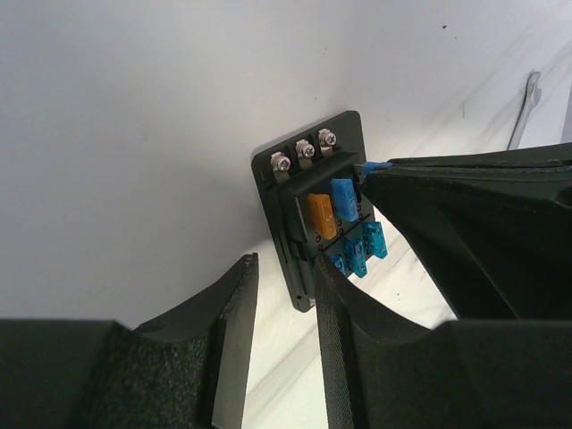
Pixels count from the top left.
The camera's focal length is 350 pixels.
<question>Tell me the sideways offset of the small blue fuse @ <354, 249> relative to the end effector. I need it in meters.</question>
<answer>Right by 0.038 m</answer>
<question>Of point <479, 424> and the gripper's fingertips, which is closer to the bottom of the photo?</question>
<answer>Point <479, 424></answer>
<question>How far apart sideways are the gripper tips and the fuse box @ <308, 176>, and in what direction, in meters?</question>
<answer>Right by 0.016 m</answer>
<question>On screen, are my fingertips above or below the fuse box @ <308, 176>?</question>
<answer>Below</answer>
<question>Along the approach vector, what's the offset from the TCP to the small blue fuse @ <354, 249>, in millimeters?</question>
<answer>11 mm</answer>
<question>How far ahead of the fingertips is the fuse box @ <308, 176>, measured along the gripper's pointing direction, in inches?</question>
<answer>1.1 in</answer>
